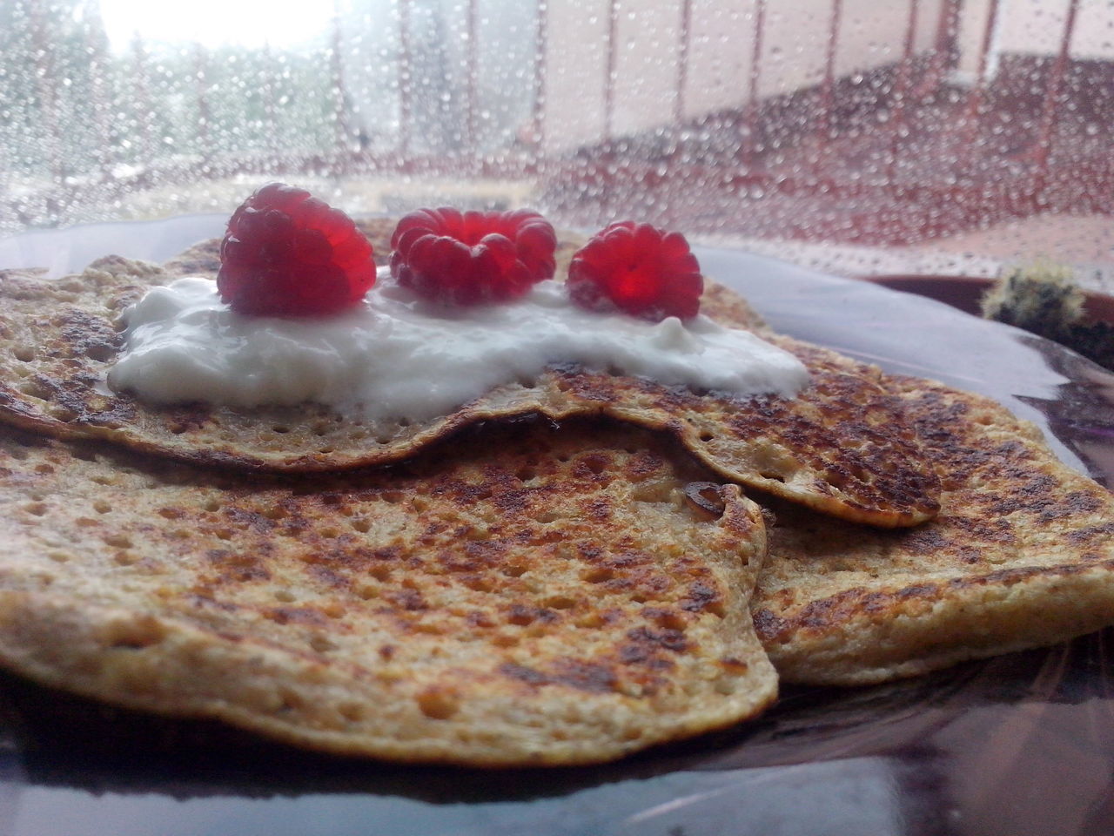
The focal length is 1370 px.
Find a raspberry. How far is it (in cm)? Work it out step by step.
Position in the image: (473, 254)
Endpoints: (391, 257), (553, 252)
Span in pixels = sqrt((553 - 391)**2 + (257 - 252)**2) = 162 px
Actual span ~ 2.0 cm
Distance = focal length * actual span / span in pixels = 1370 * 2.0 / 162 = 16.9 cm
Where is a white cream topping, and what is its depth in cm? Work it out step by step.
Position in the image: (420, 353)
Endpoints: (125, 353), (804, 369)
Span in pixels = sqrt((804 - 125)**2 + (369 - 353)**2) = 679 px
Actual span ~ 7.9 cm
Distance = focal length * actual span / span in pixels = 1370 * 7.9 / 679 = 15.9 cm
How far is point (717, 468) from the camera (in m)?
0.151
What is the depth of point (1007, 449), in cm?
16.7
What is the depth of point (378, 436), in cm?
15.1
